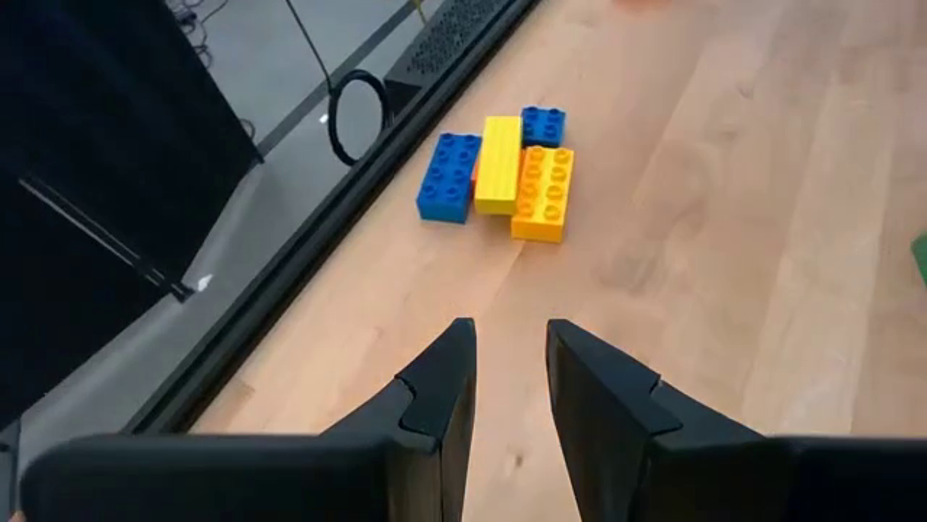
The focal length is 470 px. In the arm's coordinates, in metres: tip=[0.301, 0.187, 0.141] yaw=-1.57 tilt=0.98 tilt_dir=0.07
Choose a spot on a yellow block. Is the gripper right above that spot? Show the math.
Yellow block: pixel (539, 219)
Going straight down, the gripper lands at: (522, 482)
Error right in the picture ≈ 0.021 m
Error up in the picture ≈ 0.143 m
Picture right, in the arm's axes = (cos(yaw), sin(yaw)) = (cos(-1.57), sin(-1.57)) = (0.001, -1.000)
Picture up, in the arm's axes = (-sin(yaw), cos(yaw)) = (1.000, 0.001)
Move = error right · picture right + error up · picture up = 0.021 · (0.001, -1.000) + 0.143 · (1.000, 0.001) = (0.143, -0.021) m
Target = tip + move = (0.301, 0.187) + (0.143, -0.021) = (0.444, 0.166) m
Length of the move = √(0.143² + (-0.021)²) = 0.145 m
Lined up (within 0.02 m)? 0.145 ≥ 0.02, so no
